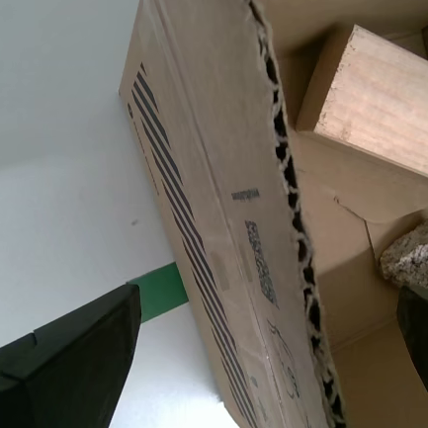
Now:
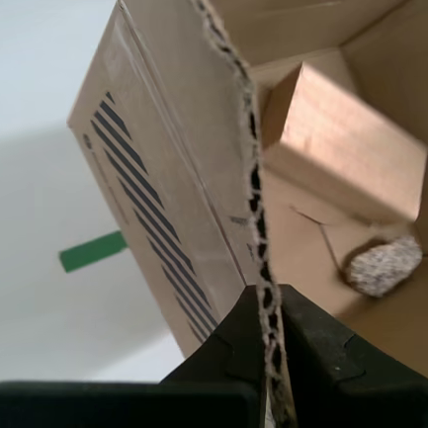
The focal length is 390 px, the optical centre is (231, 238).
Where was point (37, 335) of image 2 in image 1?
[68, 189]
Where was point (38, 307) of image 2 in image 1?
[72, 156]
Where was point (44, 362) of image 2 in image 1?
[75, 223]
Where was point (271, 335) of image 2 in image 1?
on the gripper
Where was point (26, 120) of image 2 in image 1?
out of view
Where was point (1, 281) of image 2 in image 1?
[29, 112]
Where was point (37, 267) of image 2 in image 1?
[75, 103]
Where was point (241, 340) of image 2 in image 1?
on the gripper
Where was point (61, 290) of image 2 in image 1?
[103, 139]
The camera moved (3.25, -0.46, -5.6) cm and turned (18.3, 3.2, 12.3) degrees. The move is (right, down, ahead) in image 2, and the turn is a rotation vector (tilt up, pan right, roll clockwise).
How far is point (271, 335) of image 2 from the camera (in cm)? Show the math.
Match in image 1: it moves with the camera, so can't triangulate
Estimated depth ≈ 7.5 cm
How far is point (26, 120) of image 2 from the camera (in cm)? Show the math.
Match in image 1: out of view, so can't triangulate
Estimated depth ≈ 29.6 cm
